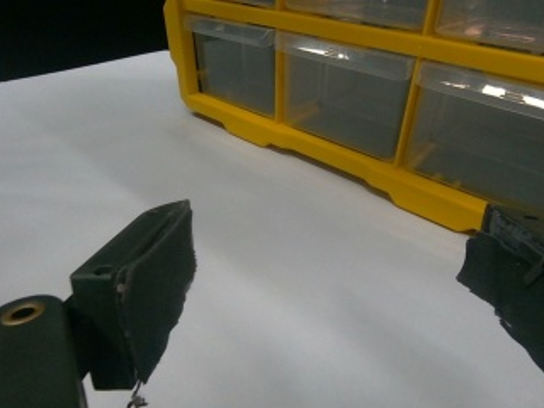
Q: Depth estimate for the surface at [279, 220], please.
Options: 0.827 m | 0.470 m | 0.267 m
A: 0.267 m
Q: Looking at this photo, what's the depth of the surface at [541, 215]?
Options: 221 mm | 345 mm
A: 221 mm
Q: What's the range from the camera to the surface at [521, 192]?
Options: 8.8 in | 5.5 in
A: 8.8 in
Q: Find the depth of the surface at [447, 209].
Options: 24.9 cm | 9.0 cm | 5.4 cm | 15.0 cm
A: 24.9 cm
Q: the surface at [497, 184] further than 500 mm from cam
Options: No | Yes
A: No
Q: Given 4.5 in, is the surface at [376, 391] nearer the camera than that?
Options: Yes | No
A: No
